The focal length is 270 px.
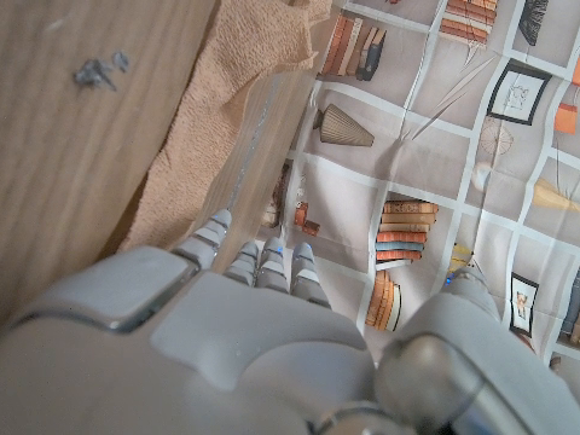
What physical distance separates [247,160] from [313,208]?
0.277m

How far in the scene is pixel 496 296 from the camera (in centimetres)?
51.5

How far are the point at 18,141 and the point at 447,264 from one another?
614mm

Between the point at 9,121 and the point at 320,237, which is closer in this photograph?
the point at 9,121

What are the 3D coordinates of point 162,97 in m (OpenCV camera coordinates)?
(-0.062, -0.054, 0.136)

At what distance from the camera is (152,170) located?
14.6cm

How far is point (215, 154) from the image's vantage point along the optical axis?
19.6 centimetres

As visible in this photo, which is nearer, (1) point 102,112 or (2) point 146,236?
(1) point 102,112

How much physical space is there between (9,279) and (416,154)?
1.981 ft

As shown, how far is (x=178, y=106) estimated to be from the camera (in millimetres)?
151

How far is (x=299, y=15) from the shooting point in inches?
7.19

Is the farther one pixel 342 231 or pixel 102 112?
pixel 342 231

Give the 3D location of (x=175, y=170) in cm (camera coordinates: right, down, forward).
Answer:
(-6.8, -2.5, 16.5)

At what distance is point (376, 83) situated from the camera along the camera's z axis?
1.832 ft

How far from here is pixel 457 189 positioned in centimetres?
53.6

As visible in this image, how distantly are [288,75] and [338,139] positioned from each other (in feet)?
0.793

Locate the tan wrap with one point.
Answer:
(227, 127)

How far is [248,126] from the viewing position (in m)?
0.268
